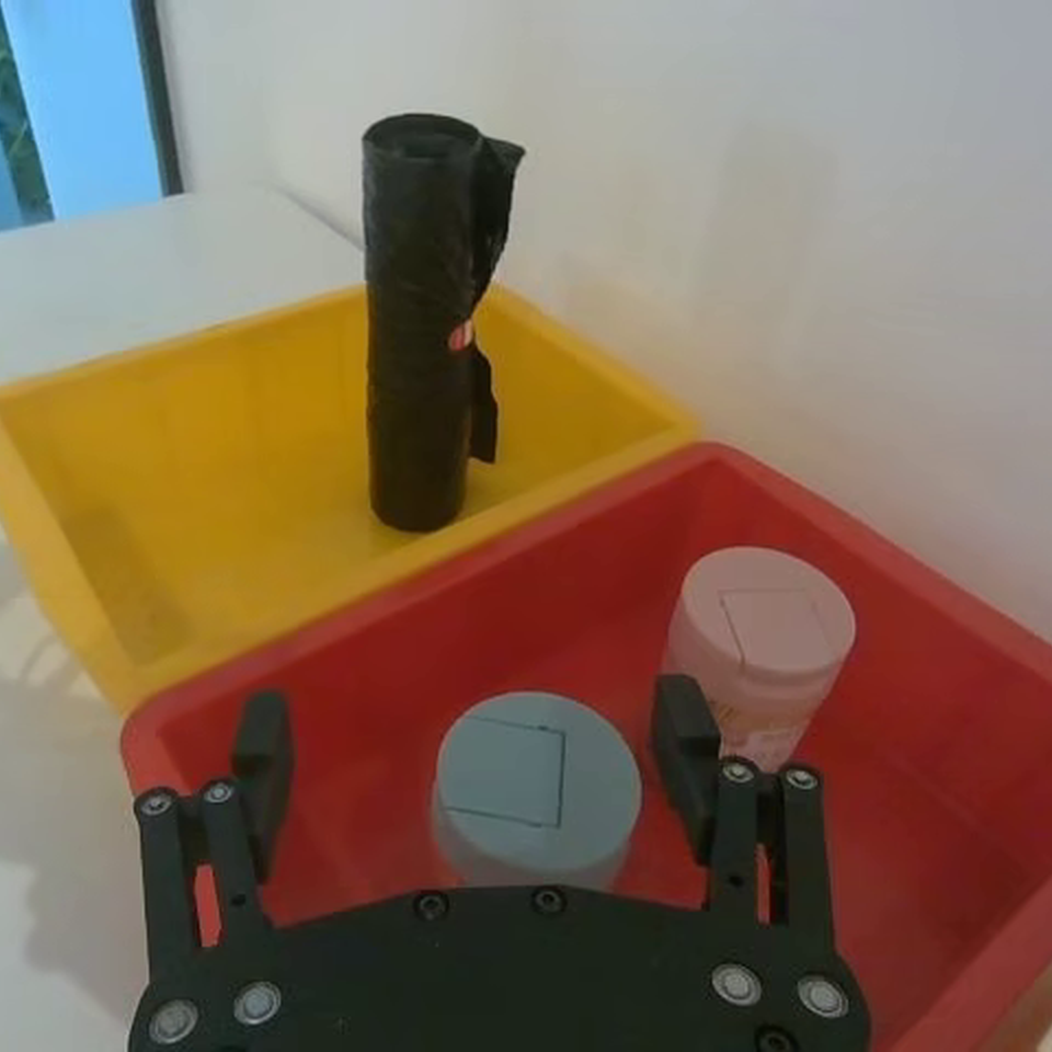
I'd like to know which is nearer the camera: the yellow bin @ (178,481) or the pale pink lid @ (768,625).
The pale pink lid
To pick up the pale pink lid @ (768,625), how wide is it across? Measure in inches. Roughly is fine.
2 inches
how far away is the garbage bag @ (441,180) from the camera in this shot
Measure in inches. Roughly is fine.
11 inches
